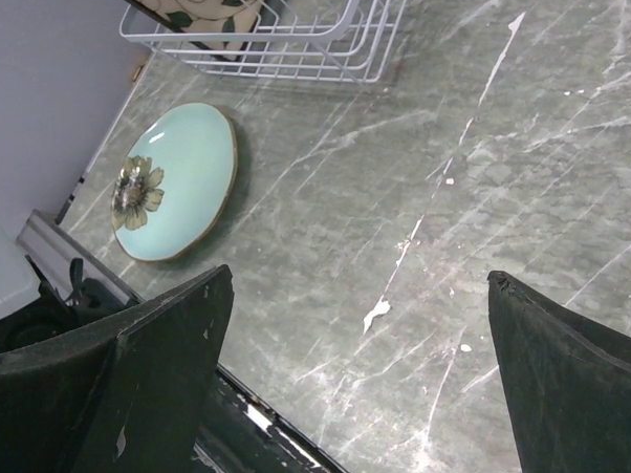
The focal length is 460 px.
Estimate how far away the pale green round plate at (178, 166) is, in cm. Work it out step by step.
Actual size ~ 19.7 cm
Edges: (139, 259), (210, 105)
Apparent size = sqrt((210 - 139)**2 + (259 - 105)**2) = 170 px
Distance = focal length * actual size / apparent size = 460 * 19.7 / 170 = 53.3 cm
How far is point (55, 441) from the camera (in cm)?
6.8
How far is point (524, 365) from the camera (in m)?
0.11
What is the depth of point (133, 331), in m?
0.09
